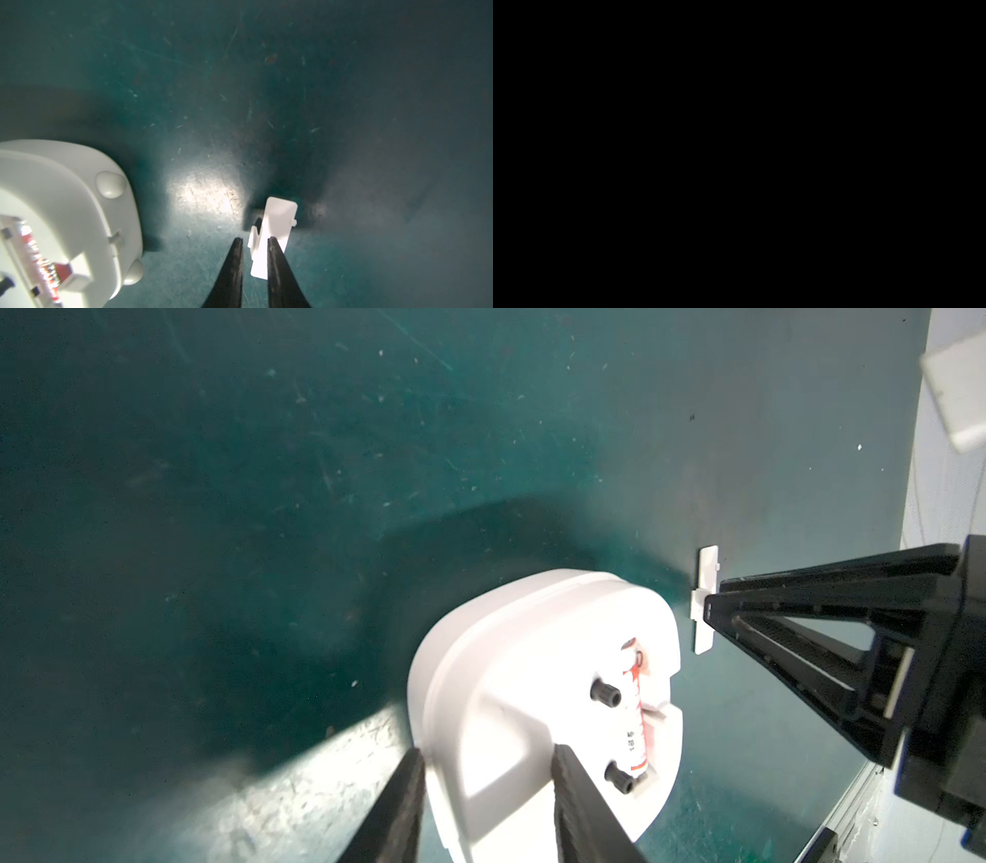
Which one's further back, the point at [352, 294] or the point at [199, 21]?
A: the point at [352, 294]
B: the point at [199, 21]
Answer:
A
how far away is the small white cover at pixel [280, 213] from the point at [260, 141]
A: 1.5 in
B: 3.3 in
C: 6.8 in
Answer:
A
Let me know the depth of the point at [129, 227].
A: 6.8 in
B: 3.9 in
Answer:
B
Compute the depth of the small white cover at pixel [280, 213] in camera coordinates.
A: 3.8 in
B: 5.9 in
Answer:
A
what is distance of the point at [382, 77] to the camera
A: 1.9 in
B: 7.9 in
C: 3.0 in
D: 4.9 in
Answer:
C
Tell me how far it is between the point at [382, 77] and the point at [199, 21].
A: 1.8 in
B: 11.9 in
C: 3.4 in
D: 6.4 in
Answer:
C
